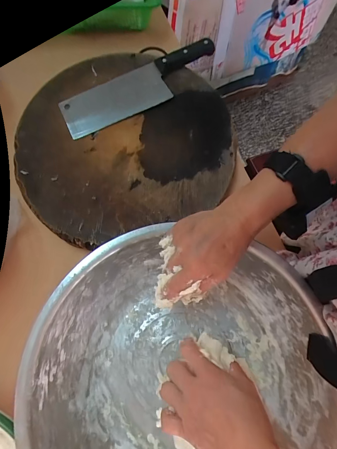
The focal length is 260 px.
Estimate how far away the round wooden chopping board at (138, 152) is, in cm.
43.3
